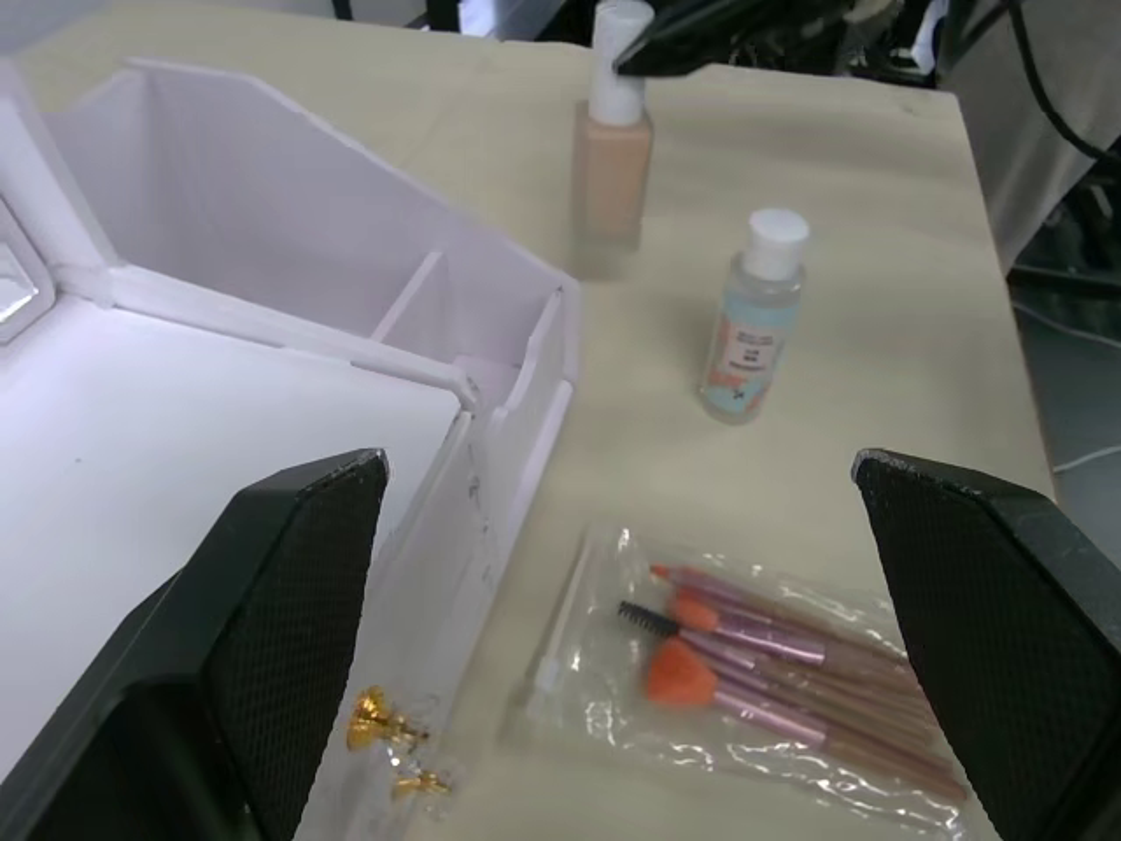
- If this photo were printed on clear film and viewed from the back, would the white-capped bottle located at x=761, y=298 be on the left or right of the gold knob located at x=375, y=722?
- left
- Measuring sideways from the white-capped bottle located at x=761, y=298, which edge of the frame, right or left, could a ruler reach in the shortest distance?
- right
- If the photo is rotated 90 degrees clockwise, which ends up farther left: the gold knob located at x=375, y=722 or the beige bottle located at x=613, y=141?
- the gold knob
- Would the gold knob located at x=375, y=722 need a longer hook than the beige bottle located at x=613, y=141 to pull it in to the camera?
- no
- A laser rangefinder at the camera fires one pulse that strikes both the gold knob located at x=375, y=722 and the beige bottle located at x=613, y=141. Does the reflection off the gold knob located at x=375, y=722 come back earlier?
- yes
